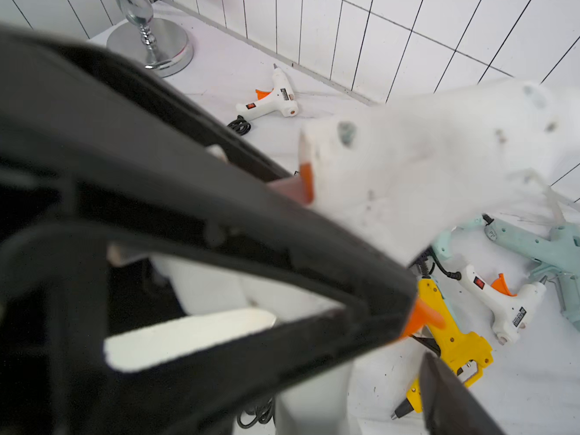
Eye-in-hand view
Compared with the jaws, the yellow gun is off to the right.
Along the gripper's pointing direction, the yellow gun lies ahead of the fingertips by 171mm.
